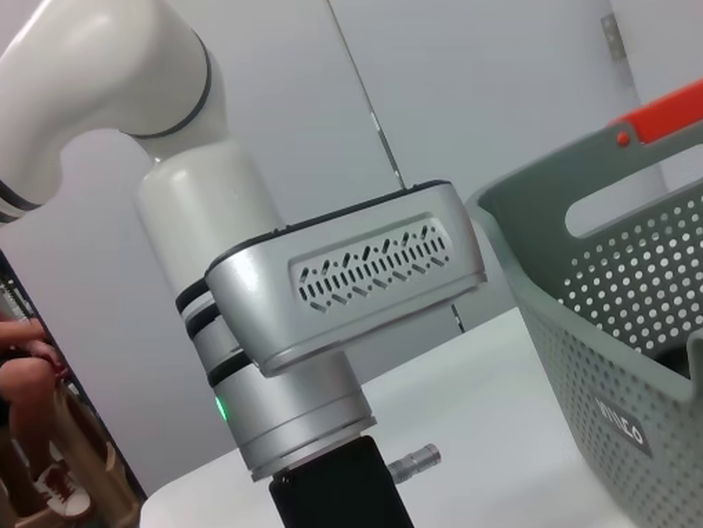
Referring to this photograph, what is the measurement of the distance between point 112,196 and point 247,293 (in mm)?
559

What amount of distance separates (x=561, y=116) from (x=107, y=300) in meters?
0.506

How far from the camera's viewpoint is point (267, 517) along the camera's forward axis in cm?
66.0

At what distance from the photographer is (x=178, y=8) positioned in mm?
799

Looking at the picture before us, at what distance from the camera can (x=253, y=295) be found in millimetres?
333

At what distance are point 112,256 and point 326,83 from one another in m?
0.280

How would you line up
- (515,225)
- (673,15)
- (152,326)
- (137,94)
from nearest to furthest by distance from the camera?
(137,94) → (515,225) → (673,15) → (152,326)

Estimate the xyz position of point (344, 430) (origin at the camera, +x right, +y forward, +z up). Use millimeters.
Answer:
(-3, 370, -74)

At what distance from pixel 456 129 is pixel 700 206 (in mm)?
317

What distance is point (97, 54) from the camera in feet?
1.232

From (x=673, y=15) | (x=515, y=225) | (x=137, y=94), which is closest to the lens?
(x=137, y=94)

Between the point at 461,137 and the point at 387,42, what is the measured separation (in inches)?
4.77

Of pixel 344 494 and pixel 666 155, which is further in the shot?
pixel 666 155

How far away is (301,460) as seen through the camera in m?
0.365

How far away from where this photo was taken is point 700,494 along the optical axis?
0.347 meters

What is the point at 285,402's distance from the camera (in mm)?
367

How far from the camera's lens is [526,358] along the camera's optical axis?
71.3 centimetres

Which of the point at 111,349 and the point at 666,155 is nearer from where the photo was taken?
the point at 666,155

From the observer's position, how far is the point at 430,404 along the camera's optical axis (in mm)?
715

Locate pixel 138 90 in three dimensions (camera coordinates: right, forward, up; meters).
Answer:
(-0.097, 0.390, 0.079)

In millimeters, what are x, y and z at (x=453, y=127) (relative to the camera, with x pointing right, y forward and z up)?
(104, 847, 139)

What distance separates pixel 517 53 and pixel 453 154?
117 millimetres

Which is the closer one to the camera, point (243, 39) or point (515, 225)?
point (515, 225)
